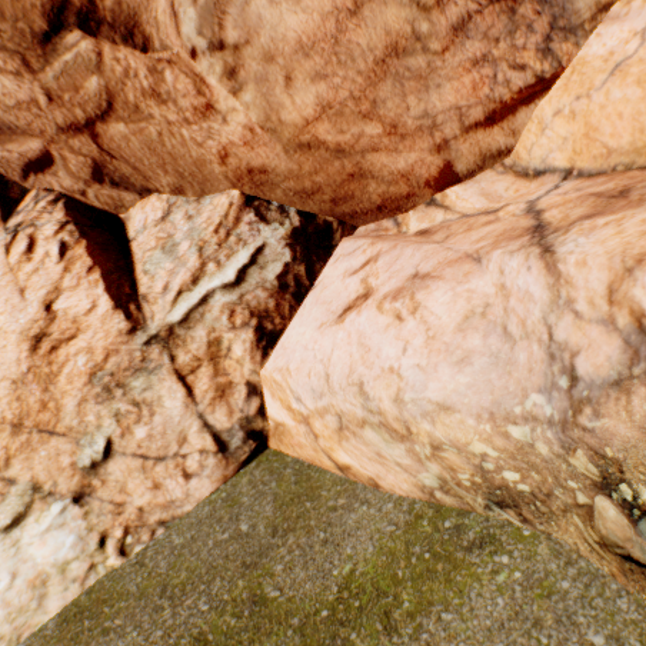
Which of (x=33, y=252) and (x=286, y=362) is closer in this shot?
(x=286, y=362)

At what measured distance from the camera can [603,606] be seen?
381cm

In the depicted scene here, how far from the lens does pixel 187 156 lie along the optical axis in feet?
24.0

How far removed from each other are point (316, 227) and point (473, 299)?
3.73m

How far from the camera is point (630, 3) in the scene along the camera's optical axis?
5.73 m

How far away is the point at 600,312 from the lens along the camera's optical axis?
3.38 metres

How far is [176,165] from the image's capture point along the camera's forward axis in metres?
7.46

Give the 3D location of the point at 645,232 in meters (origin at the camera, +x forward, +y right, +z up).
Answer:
(3.47, 2.67, 0.75)

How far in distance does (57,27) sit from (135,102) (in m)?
1.22

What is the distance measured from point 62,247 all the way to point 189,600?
5412 millimetres

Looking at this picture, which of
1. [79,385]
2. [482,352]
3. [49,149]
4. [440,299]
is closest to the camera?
[482,352]

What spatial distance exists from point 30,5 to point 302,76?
11.9 ft

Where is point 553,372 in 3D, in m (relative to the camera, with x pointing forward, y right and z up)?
(3.79, 2.01, -0.42)

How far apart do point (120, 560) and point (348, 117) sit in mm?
7052

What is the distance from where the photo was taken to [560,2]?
5933 mm

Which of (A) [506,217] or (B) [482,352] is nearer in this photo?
(B) [482,352]

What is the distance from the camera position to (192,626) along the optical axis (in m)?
5.65

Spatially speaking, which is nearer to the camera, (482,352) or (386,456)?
(482,352)

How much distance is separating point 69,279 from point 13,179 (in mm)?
2311

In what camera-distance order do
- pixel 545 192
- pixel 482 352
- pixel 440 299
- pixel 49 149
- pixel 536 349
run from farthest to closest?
pixel 49 149 > pixel 545 192 > pixel 440 299 > pixel 482 352 > pixel 536 349

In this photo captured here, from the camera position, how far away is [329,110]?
6572mm

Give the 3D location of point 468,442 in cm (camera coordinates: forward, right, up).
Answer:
(452, 148, -119)

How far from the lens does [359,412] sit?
568cm
